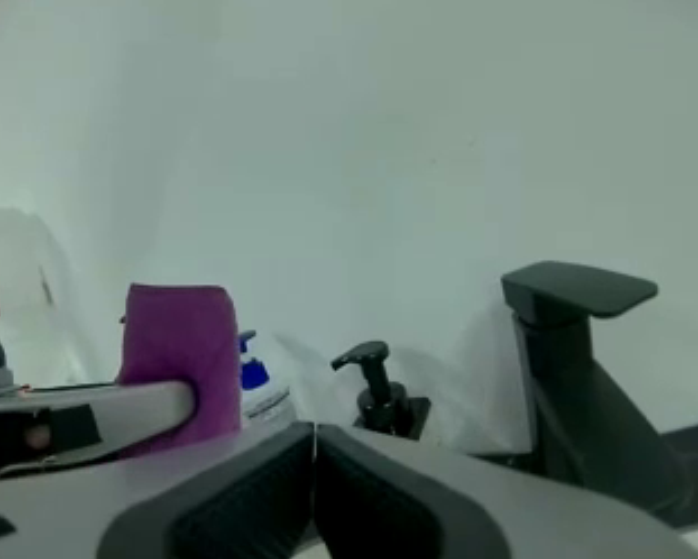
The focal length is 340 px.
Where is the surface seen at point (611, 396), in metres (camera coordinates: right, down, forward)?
(0.145, 0.065, 0.162)

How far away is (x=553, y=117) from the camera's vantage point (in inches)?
8.75

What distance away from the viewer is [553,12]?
0.197 metres

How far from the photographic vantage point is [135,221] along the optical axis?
0.439 m

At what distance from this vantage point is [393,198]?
0.287 m

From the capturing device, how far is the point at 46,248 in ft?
2.025

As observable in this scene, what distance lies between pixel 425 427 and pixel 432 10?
35.8 centimetres

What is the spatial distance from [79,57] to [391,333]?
0.687 metres

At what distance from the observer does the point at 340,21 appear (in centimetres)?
26.0

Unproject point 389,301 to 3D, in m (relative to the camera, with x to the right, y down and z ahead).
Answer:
(0.037, 0.021, 0.313)

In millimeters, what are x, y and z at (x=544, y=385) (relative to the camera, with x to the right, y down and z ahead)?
(121, 66, 195)

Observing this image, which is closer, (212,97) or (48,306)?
(212,97)

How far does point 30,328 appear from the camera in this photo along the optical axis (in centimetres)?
60.7

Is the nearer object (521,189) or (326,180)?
(521,189)

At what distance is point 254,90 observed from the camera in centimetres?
31.1

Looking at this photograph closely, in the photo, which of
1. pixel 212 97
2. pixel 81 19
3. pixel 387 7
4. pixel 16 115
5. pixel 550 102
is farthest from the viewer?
pixel 16 115

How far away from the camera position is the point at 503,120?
237mm

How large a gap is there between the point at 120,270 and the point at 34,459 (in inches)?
18.16

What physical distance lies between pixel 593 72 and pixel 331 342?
331 mm

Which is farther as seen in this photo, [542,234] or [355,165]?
[355,165]

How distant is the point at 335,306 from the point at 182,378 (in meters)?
0.186

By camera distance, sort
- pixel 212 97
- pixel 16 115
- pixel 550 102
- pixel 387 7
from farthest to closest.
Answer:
pixel 16 115, pixel 212 97, pixel 387 7, pixel 550 102

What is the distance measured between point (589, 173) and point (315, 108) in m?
0.237
